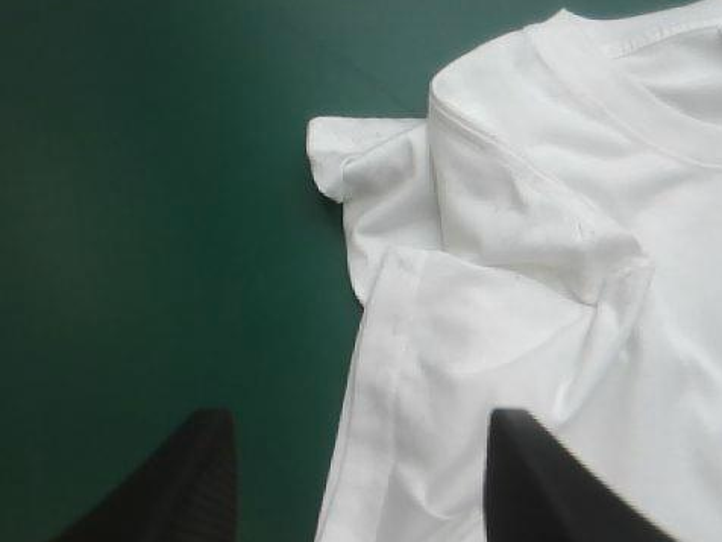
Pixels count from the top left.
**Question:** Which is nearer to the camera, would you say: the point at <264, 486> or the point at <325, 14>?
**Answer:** point at <264, 486>

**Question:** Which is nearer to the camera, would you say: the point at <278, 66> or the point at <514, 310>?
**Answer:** point at <514, 310>

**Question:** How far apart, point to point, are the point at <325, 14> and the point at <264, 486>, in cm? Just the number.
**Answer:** 24.3

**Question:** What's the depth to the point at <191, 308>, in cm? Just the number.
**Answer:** 37.1

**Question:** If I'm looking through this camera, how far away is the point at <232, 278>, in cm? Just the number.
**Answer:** 37.1

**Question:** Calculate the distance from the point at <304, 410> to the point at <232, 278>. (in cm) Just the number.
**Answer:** 7.5

